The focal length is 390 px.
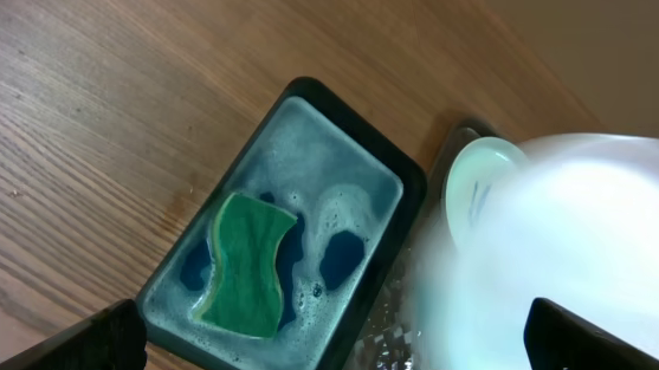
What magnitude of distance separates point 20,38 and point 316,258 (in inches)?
12.31

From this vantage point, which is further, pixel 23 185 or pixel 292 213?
pixel 292 213

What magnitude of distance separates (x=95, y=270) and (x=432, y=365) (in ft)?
1.160

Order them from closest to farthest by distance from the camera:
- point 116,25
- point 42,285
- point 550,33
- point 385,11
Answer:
point 42,285, point 116,25, point 385,11, point 550,33

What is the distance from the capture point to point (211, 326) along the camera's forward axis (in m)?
0.336

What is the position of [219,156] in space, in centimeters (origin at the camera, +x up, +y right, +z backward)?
(2.7, -10.3, -36.2)

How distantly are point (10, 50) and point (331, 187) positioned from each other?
0.295 meters

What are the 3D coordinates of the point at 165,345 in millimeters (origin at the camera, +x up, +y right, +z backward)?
(-134, -137, -319)

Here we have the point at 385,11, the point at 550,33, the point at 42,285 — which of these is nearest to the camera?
the point at 42,285

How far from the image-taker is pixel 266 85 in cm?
39.4

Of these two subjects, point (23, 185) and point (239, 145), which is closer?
point (23, 185)

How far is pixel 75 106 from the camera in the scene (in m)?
0.318

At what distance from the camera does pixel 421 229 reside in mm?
450

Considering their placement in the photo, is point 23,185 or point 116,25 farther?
point 116,25

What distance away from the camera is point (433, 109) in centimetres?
48.7

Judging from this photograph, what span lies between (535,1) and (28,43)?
59.1 cm

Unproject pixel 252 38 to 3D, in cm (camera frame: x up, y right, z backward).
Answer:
(15.1, -7.9, -39.5)

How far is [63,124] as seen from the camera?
313mm

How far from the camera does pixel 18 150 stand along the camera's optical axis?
11.71 inches

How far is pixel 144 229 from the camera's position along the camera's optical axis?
1.073ft

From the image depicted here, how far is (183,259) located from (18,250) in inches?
4.63

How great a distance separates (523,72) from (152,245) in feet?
1.824

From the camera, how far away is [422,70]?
1.603ft
